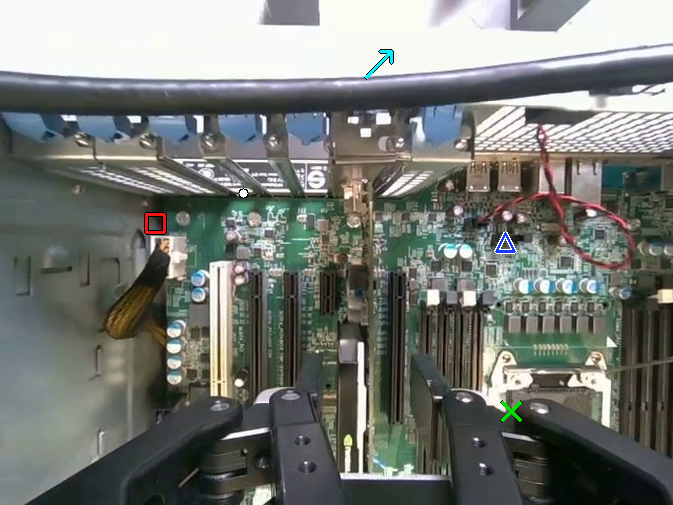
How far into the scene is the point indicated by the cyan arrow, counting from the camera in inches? ~3.6in
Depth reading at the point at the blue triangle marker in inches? ~9.5in
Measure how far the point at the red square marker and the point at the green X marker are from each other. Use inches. ~9.5in
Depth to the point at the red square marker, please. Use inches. ~9.6in
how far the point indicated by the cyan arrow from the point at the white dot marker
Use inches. ~6.3in
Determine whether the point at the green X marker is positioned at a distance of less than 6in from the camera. no
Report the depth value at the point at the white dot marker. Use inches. ~9.4in
